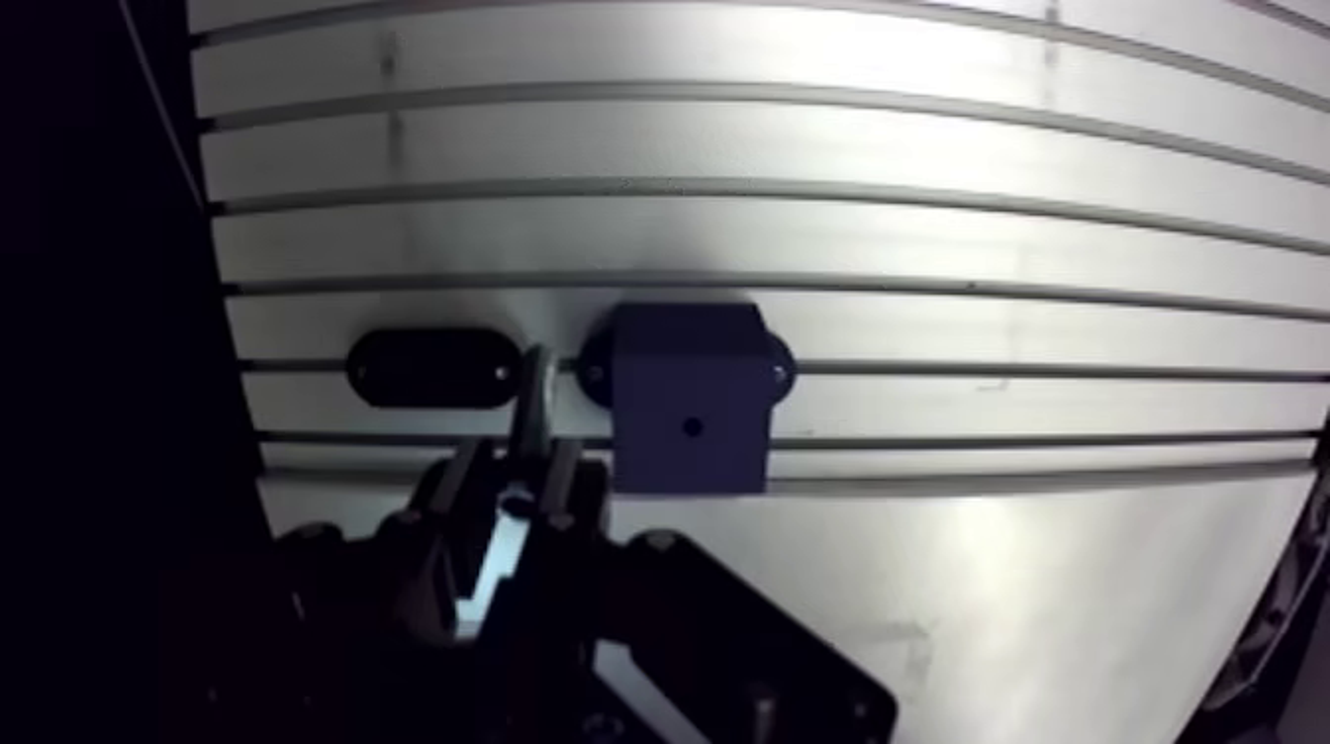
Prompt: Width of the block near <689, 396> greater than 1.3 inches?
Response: yes

